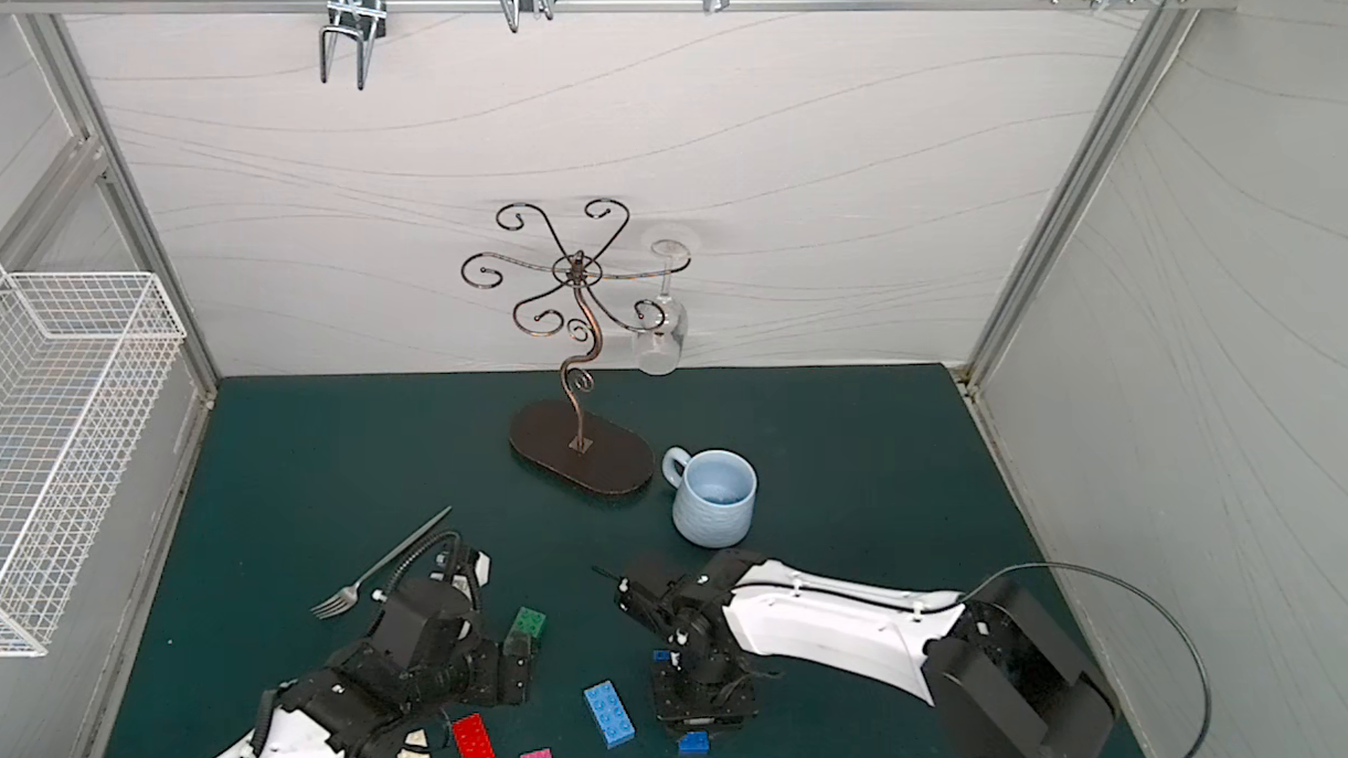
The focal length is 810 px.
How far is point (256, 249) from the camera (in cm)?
109.1
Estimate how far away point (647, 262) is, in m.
0.910
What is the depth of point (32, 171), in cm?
86.4
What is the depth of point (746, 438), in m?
1.190
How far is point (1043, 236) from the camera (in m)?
1.066
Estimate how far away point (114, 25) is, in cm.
86.6
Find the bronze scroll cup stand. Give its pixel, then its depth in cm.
(568, 447), 113.0 cm
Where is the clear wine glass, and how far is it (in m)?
(655, 332), 1.005 m
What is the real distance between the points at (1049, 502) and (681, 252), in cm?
65.3
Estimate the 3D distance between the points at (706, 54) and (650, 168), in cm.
14.8
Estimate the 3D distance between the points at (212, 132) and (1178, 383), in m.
1.138
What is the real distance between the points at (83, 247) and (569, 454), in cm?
65.1
